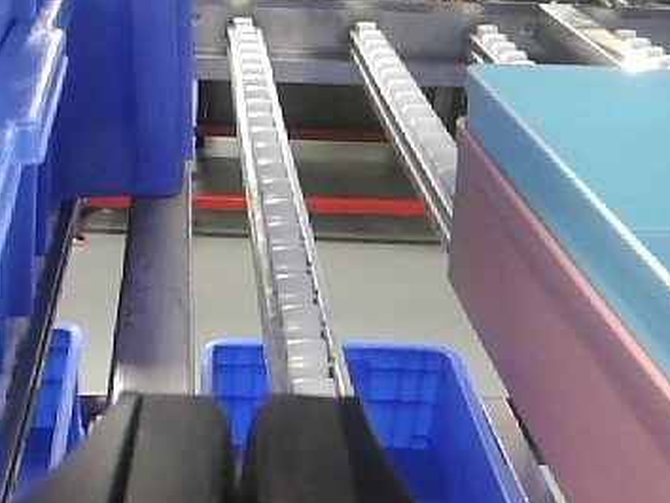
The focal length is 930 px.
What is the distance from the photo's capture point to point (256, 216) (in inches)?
27.30

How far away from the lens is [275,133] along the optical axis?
0.820 metres

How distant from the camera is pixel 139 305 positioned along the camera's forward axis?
521 millimetres

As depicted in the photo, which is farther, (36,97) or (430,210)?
(430,210)

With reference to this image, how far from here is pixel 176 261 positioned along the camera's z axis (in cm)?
55.6

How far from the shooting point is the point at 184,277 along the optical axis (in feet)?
1.813

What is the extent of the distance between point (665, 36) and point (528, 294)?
0.782 metres

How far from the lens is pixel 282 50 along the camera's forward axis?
1.080 meters

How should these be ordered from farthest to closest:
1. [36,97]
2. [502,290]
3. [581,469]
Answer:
[502,290] → [581,469] → [36,97]

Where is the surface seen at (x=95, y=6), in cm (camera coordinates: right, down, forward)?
(-13.8, -14.3, 53.2)

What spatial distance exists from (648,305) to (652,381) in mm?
28

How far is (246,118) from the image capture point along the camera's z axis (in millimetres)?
845

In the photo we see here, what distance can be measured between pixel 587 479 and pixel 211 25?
2.510ft

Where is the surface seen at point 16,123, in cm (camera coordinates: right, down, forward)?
(-10.7, -4.3, 30.7)

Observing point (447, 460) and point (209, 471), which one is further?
point (447, 460)

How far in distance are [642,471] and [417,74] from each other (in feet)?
2.644

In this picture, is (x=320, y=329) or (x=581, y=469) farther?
(x=320, y=329)

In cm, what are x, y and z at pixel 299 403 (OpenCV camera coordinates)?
(-0.4, 1.8, 11.0)

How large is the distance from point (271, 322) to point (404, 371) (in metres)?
0.626

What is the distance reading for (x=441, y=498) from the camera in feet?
3.947

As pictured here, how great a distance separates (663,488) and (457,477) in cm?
84.9

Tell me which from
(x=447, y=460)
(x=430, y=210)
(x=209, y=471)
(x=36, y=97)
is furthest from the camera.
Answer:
(x=447, y=460)

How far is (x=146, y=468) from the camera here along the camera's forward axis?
0.099 meters
